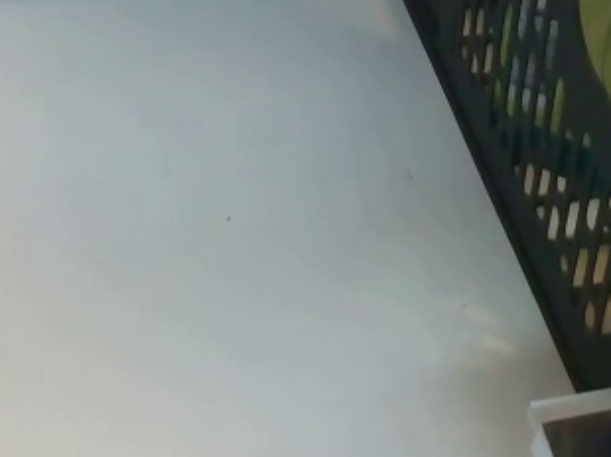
What distance separates pixel (229, 26) from pixel (338, 77) (millimetres)?
=> 57
Give me the range from the camera to pixel (136, 201). Use millimetres.
=> 501
What depth would a depth sensor at the camera report for pixel (338, 77) (millimetres)?
=> 561
